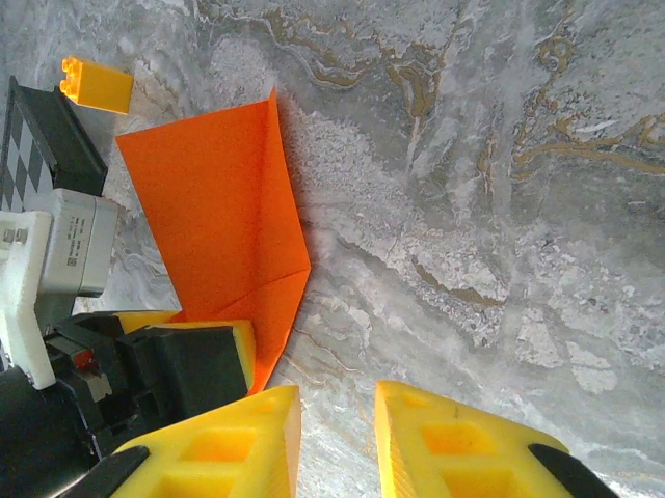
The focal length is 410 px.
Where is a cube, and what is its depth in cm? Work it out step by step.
Position in the image: (96, 83)
Opposite edges: (90, 108), (100, 64)
Size in pixels = sqrt((100 - 90)**2 + (108 - 64)**2) = 45 px
True size ~ 3.5 cm
Distance = focal length * true size / size in pixels = 410 * 3.5 / 45 = 31.9 cm
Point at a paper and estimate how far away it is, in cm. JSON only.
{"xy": [218, 208], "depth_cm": 21.8}
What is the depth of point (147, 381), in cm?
16.9
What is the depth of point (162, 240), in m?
0.211
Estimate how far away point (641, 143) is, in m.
0.117
